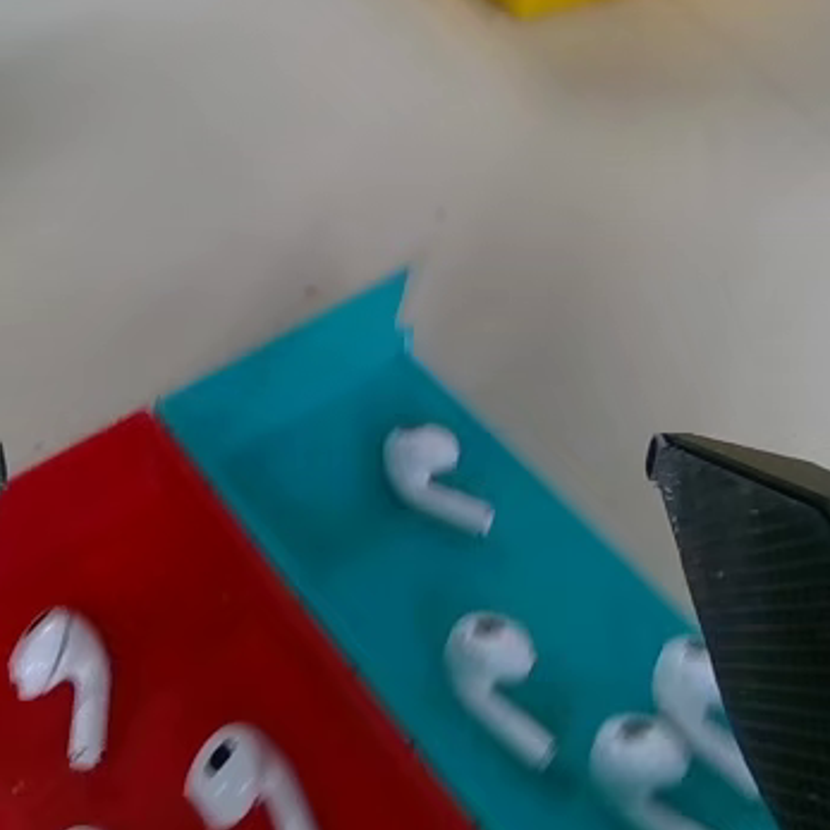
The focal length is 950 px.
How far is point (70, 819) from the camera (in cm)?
18.6
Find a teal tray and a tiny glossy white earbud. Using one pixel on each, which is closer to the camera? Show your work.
Teal tray: at (285, 429), depth ≈ 23.9 cm
Tiny glossy white earbud: at (56, 651), depth ≈ 19.7 cm
Compare the depths: 19.7 < 23.9
Closer: tiny glossy white earbud
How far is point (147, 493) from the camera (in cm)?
22.2
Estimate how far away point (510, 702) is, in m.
0.197
